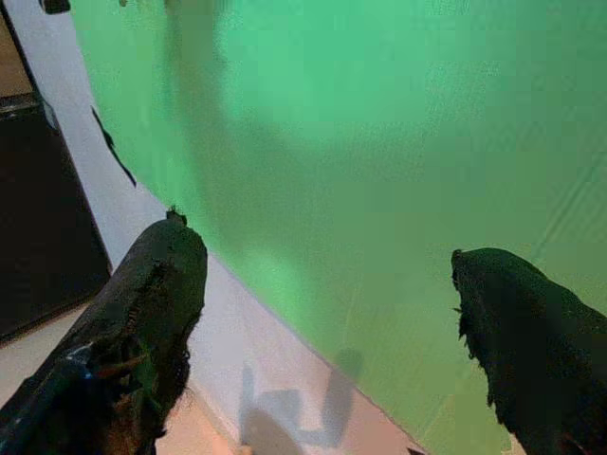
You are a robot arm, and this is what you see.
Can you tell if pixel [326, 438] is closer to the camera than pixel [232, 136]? No.
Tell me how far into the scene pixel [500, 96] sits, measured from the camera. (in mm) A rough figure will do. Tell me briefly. About 129mm from the camera.
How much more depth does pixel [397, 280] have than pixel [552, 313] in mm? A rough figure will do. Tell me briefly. 135mm more distance.
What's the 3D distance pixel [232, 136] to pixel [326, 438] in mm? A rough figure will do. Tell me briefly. Somewhere around 304mm.
